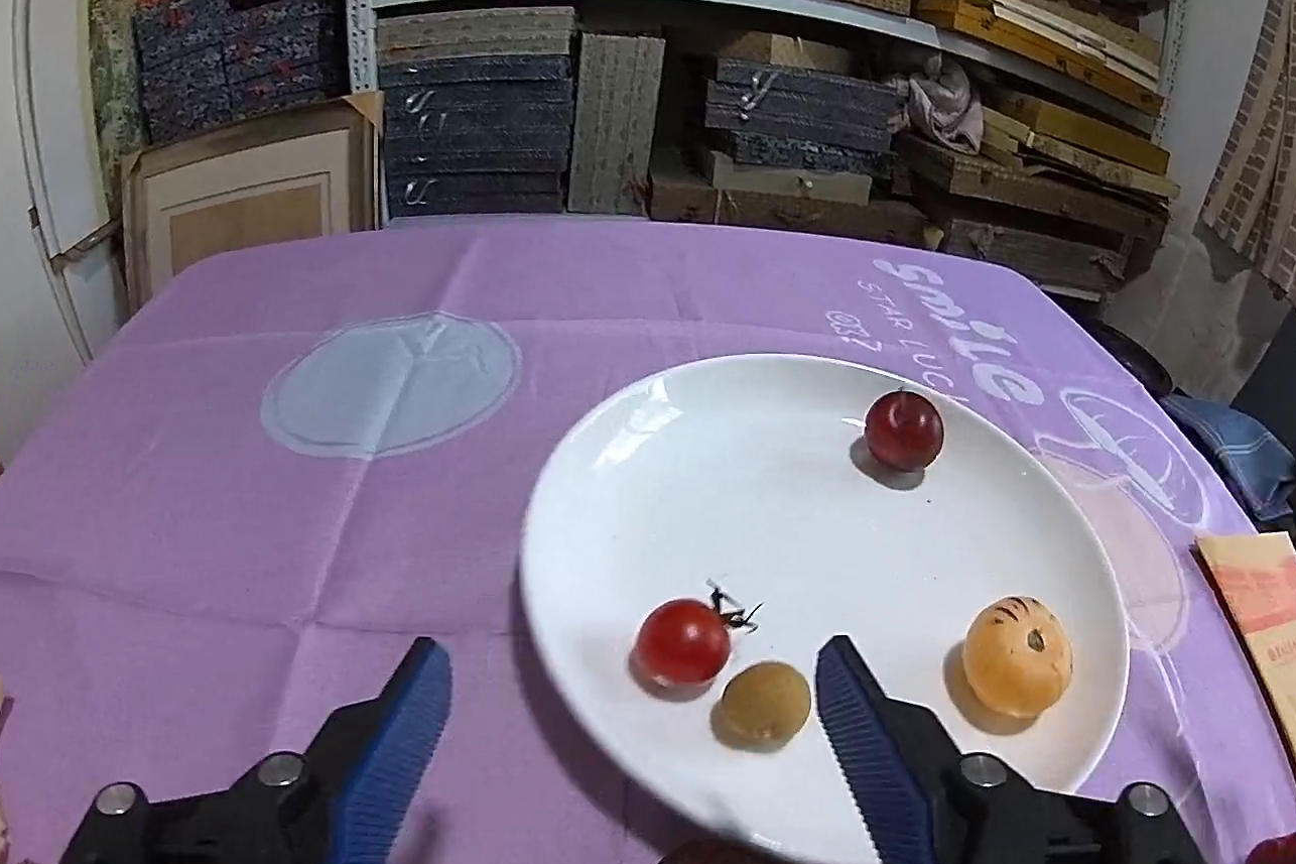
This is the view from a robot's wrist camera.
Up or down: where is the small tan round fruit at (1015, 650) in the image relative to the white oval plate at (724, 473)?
down
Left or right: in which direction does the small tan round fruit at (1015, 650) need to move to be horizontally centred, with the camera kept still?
left
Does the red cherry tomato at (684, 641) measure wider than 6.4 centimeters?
no
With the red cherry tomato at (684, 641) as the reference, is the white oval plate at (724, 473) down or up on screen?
up
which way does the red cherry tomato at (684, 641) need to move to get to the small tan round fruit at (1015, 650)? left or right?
right
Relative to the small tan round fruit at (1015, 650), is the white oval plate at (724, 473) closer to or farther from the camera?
farther
